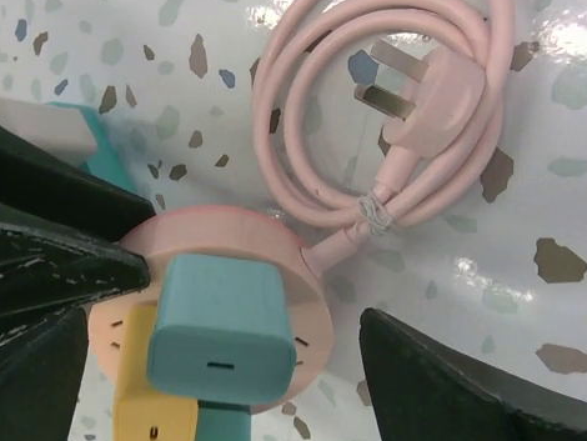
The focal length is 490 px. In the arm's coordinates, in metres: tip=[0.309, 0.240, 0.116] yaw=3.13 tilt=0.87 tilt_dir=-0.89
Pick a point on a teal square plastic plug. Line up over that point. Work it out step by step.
Teal square plastic plug: at (221, 341)
Spot straight below the gripper: (222, 321)
Error right in the picture ≈ 0.008 m
Error up in the picture ≈ 0.000 m
Picture right, in the arm's axes = (cos(yaw), sin(yaw)) = (cos(3.13), sin(3.13)) = (-1.000, 0.012)
Picture up, in the arm's axes = (-sin(yaw), cos(yaw)) = (-0.012, -1.000)
Move = error right * picture right + error up * picture up = 0.008 * (-1.000, 0.012) + 0.000 * (-0.012, -1.000) = (-0.008, 0.000) m
Target = tip + move = (0.309, 0.240) + (-0.008, 0.000) = (0.301, 0.240) m
Distance to move = sqrt((-0.008)^2 + 0.000^2) = 0.008 m
Already lined up (within 0.02 m)? 0.008 < 0.02, so yes
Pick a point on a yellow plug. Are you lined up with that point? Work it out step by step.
Yellow plug: at (155, 422)
Spot straight below the gripper: (222, 321)
Error right in the picture ≈ -0.018 m
Error up in the picture ≈ -0.034 m
Picture right, in the arm's axes = (cos(yaw), sin(yaw)) = (cos(3.13), sin(3.13)) = (-1.000, 0.012)
Picture up, in the arm's axes = (-sin(yaw), cos(yaw)) = (-0.012, -1.000)
Move = error right * picture right + error up * picture up = -0.018 * (-1.000, 0.012) + (-0.034) * (-0.012, -1.000) = (0.018, 0.034) m
Target = tip + move = (0.309, 0.240) + (0.018, 0.034) = (0.327, 0.274) m
Distance to move = sqrt(0.018^2 + 0.034^2) = 0.038 m
Lined up (within 0.02 m)? 0.038 >= 0.02, so no
